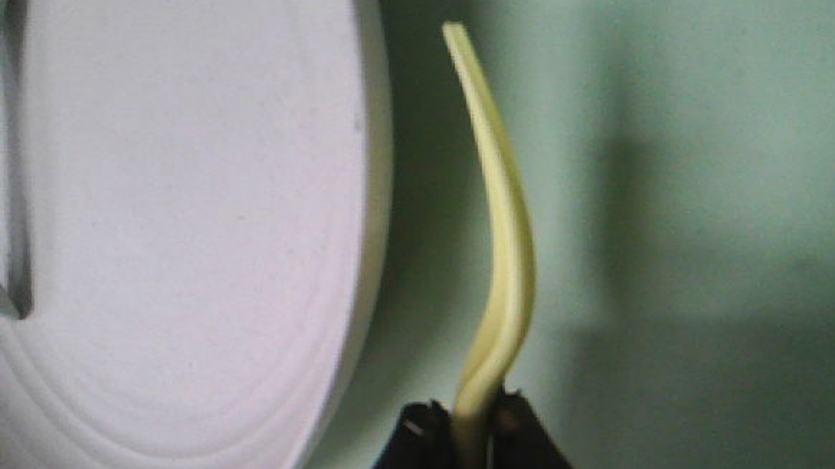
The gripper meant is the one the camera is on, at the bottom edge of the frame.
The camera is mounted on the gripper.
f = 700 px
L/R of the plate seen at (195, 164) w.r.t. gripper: left
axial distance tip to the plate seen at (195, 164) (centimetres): 8.7
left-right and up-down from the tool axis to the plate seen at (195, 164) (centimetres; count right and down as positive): [-7.2, -2.9]
